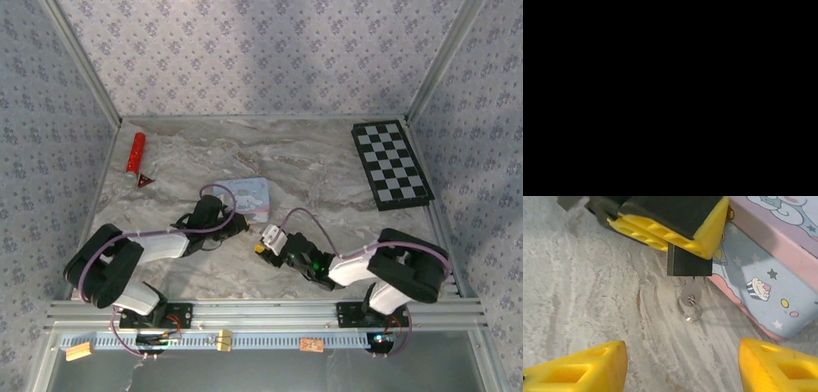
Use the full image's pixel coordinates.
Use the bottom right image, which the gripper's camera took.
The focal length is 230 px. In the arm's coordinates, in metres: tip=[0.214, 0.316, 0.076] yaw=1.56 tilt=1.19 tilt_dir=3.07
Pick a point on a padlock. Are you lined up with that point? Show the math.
Padlock: pixel (690, 263)
Spot straight below the gripper: (668, 388)
Offset right in the picture ≈ 0.008 m
Offset up in the picture ≈ 0.062 m
Picture right, in the arm's axes = (cos(yaw), sin(yaw)) = (cos(1.56), sin(1.56)) = (0.011, 1.000)
Picture up, in the arm's axes = (-sin(yaw), cos(yaw)) = (-1.000, 0.011)
Move = offset right · picture right + offset up · picture up = 0.008 · (0.011, 1.000) + 0.062 · (-1.000, 0.011) = (-0.062, 0.009) m
Goal = tip + move = (0.214, 0.316) + (-0.062, 0.009) = (0.152, 0.325) m
Distance to move = √((-0.062)² + 0.009²) = 0.063 m
Lined up (within 0.02 m)? 0.063 ≥ 0.02, so no
